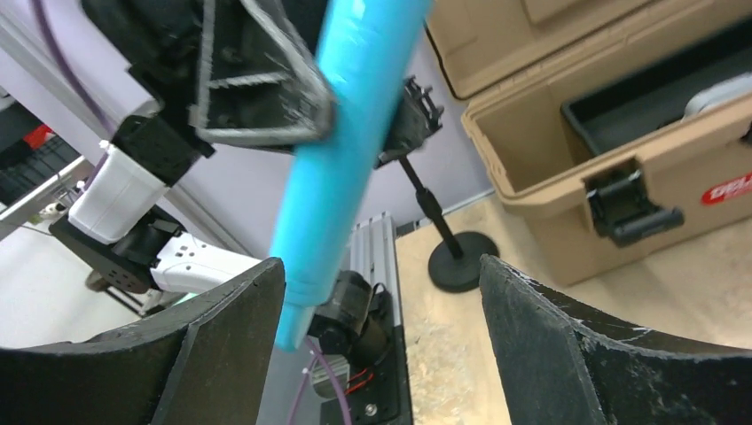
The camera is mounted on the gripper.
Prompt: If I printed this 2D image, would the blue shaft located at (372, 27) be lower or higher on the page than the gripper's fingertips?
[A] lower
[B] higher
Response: B

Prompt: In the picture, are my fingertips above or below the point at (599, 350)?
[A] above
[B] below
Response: A

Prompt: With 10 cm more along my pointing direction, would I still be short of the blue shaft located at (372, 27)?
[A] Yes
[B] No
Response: B

